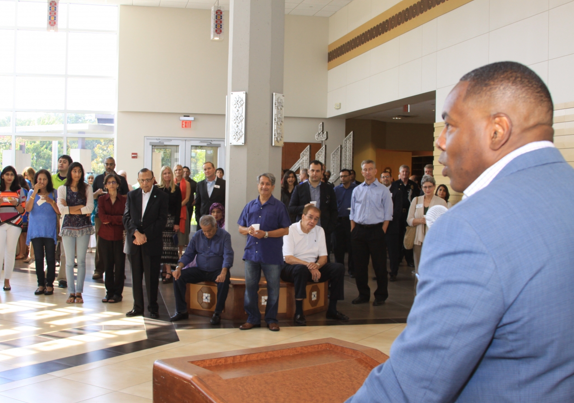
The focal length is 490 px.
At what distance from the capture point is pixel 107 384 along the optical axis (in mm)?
3405

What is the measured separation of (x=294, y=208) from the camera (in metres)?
6.75

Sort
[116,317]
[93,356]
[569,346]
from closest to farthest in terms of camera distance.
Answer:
[569,346] < [93,356] < [116,317]

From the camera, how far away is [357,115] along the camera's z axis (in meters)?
13.0

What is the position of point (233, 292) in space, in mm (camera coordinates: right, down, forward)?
(-575, 973, 5254)

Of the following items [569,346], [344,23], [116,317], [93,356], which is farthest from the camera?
[344,23]

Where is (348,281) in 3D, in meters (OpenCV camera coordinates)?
(0.95, 1.24, 7.62)

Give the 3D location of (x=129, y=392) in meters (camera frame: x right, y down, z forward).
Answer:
(-1.05, 1.27, 3.25)

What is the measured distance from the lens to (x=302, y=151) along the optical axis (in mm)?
13288

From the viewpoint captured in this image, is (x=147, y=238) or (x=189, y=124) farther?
(x=189, y=124)

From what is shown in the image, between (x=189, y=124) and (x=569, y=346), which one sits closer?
(x=569, y=346)

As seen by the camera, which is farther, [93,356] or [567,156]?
[567,156]

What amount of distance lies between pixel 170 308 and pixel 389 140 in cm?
1178

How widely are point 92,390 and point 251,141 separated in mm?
3135

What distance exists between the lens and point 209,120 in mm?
12921

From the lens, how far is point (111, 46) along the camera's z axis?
13.1 m

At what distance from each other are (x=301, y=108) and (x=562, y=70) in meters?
7.65

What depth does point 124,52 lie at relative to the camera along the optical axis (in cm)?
1235

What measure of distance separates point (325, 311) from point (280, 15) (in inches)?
137

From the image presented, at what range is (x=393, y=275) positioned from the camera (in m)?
7.79

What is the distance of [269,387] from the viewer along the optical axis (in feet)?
4.90

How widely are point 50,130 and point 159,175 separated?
3.19m

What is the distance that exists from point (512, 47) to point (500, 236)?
23.2ft
